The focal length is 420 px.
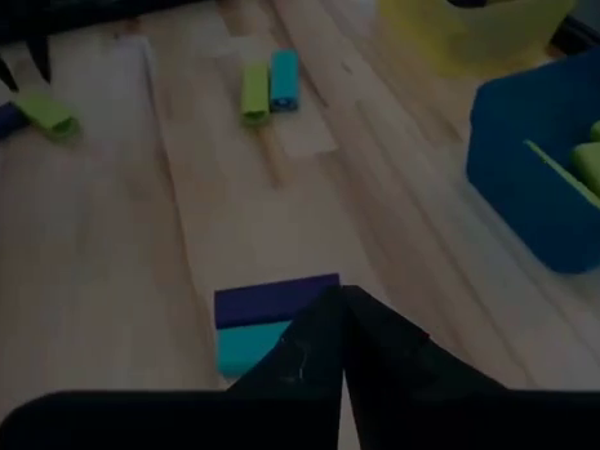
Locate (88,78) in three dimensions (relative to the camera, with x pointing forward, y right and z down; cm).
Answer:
(43.1, -21.7, -15.1)

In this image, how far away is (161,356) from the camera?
9.65 inches

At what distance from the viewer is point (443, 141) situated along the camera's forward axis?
1.117 ft

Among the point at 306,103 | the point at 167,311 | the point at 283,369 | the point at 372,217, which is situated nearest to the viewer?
the point at 283,369

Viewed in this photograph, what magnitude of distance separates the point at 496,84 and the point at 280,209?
6.57 inches

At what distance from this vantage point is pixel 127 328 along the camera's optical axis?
25.7 centimetres

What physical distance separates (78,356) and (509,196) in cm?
28.6

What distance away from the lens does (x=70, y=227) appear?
310mm

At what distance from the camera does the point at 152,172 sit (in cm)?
34.0

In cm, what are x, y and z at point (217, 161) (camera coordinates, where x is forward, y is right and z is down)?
(34.2, -6.7, -5.1)

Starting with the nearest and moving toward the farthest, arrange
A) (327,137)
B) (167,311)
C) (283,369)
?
1. (283,369)
2. (167,311)
3. (327,137)

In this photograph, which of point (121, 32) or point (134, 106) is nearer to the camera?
point (134, 106)

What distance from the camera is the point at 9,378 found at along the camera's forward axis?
0.796 ft

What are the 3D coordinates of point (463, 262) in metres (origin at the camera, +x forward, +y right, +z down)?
(0.270, 0.106, 0.024)

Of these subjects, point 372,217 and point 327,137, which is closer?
point 372,217

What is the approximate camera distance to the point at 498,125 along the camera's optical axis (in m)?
0.259

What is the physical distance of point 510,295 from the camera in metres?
0.254

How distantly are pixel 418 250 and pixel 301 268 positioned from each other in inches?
3.10

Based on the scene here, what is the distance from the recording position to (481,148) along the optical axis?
28.4 centimetres

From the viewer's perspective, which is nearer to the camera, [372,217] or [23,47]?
[372,217]

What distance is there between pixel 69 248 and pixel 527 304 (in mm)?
307

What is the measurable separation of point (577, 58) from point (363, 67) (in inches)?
7.13
